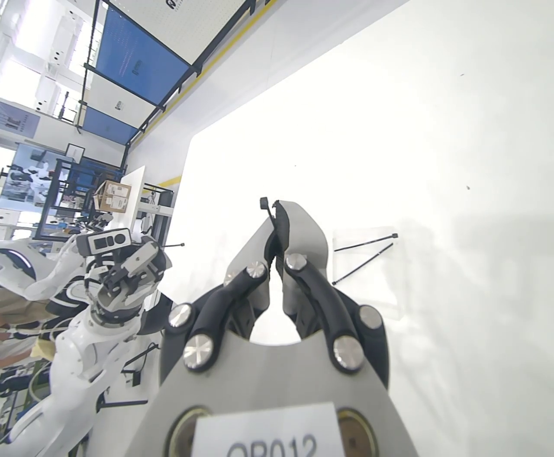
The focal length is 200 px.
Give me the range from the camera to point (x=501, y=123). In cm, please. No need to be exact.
20 centimetres.
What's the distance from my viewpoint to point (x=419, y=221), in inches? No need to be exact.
9 inches.
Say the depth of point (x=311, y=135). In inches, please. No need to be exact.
14 inches.
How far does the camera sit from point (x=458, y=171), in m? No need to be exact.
0.21 metres.
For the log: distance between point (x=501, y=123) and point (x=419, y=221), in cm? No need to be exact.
12 centimetres.
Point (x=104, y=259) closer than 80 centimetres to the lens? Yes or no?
Yes.
